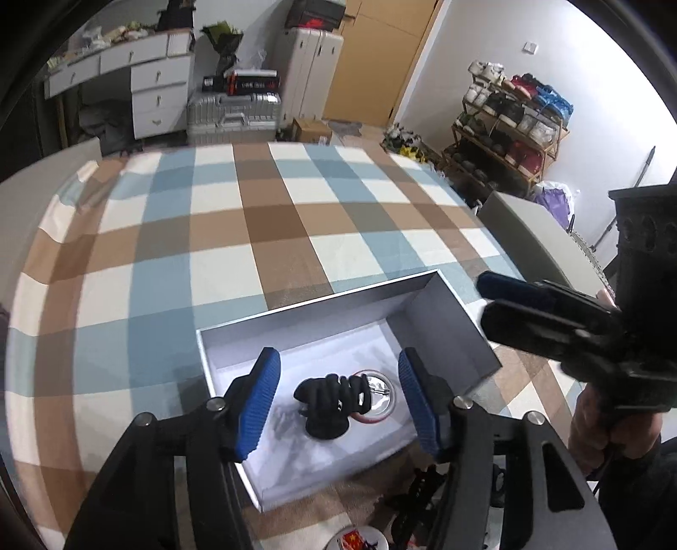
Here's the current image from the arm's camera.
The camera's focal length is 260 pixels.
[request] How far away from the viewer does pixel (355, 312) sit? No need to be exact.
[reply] ~194 mm
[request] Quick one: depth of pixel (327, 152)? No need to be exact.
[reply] ~432 mm
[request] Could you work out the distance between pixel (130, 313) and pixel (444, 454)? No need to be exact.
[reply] ~240 mm
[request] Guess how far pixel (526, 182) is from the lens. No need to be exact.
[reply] ~1047 mm
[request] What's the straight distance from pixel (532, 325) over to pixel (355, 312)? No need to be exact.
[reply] ~129 mm
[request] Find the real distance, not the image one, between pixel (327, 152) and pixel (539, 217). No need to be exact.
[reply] ~523 mm
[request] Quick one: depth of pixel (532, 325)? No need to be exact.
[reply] ~85 mm
